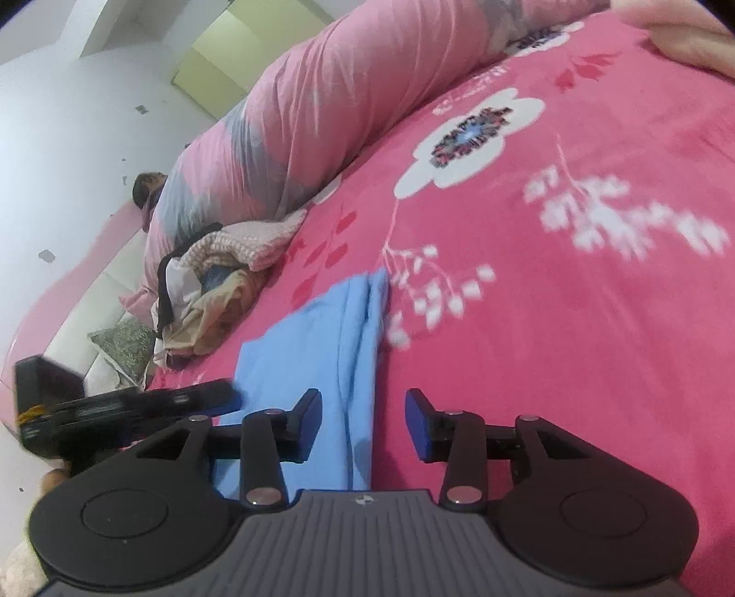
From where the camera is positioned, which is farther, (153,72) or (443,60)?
(153,72)

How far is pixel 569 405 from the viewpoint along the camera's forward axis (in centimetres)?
12.7

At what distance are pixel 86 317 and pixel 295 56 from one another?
1157 mm

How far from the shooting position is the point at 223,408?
228 mm

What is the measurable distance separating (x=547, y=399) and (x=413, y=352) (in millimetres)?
102

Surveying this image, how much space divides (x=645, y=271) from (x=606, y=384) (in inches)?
2.56

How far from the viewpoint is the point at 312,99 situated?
0.592 metres

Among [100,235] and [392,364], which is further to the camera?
[100,235]

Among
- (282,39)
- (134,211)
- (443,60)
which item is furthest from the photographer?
(282,39)

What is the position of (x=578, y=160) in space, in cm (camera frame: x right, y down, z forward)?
(17.5, -12.8, 22.2)

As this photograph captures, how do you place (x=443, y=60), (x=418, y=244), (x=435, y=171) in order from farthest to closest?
(x=443, y=60)
(x=435, y=171)
(x=418, y=244)

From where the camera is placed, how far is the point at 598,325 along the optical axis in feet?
0.452

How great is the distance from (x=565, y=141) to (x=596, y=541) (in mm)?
333

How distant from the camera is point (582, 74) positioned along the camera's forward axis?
30.5 cm

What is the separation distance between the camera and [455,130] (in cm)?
45.3

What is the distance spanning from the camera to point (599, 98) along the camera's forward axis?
10.05 inches

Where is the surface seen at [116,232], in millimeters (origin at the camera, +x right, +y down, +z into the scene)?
(-1156, -390, 1253)

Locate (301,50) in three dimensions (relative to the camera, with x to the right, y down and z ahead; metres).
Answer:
(-0.138, -0.574, 0.569)

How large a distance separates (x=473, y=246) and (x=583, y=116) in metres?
0.208

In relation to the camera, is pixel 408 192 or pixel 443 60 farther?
pixel 443 60

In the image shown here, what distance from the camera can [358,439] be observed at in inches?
7.60

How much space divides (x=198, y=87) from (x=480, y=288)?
2.559 m

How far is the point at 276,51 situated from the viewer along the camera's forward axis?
1.638m
